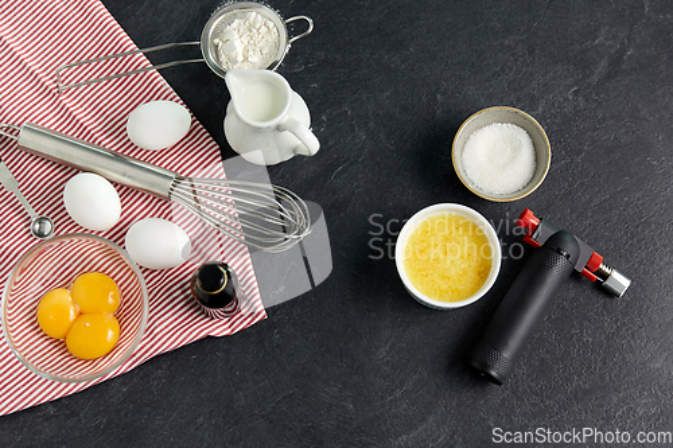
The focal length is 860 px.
(1) Estimate the whisk wire at column 246, row 210's real width, not how big it looks in the image.
Solution: 0.05 meters
(2) Estimate the white egg at column 158, row 244's real width, not how big it looks in the image.
Solution: 0.04 meters
(3) Estimate the kitchen blow torch at column 537, row 293's real width, not how big it looks in the image.
Solution: 0.09 meters
(4) Estimate the white ceramic milk jug at column 267, row 119's real width, not how big it looks in the image.
Solution: 0.09 meters
(5) Sanity check: how long is the kitchen blow torch at column 537, row 293 really?
Solution: 0.14 meters
(6) how long is the thing, the whisk wire at column 246, row 210
Solution: 0.13 meters
